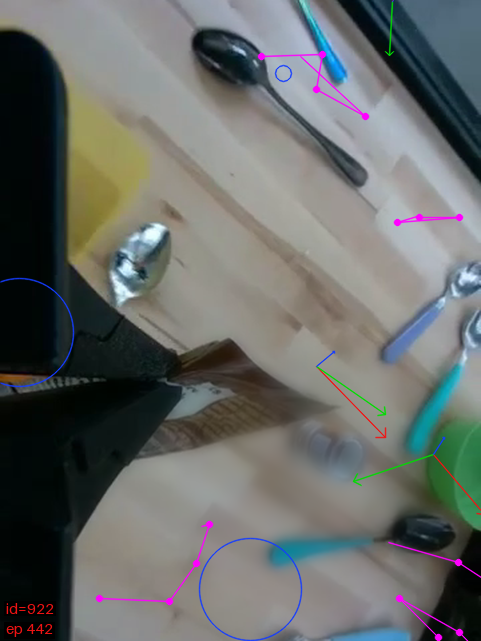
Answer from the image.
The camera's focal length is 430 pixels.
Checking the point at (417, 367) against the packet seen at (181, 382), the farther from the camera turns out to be the point at (417, 367).
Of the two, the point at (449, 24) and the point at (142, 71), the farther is the point at (449, 24).
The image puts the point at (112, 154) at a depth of 34.3 cm.
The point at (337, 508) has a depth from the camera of 41.6 cm.
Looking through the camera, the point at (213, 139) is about 37.6 cm away.
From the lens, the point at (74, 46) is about 33.4 cm away.
